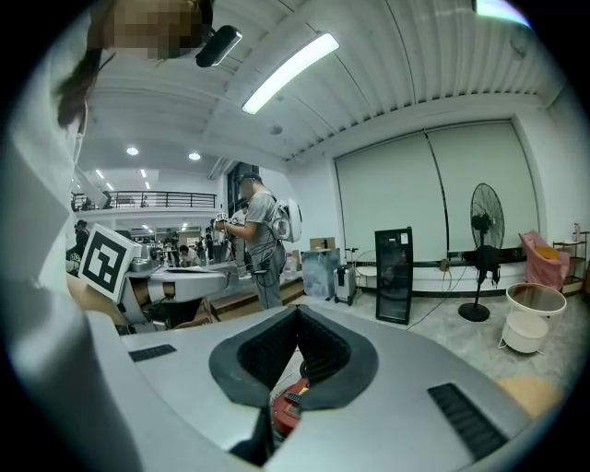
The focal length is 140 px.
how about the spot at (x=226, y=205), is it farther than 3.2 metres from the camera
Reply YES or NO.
YES

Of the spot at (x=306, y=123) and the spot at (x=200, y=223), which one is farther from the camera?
spot at (x=200, y=223)

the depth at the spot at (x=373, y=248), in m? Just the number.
2.32

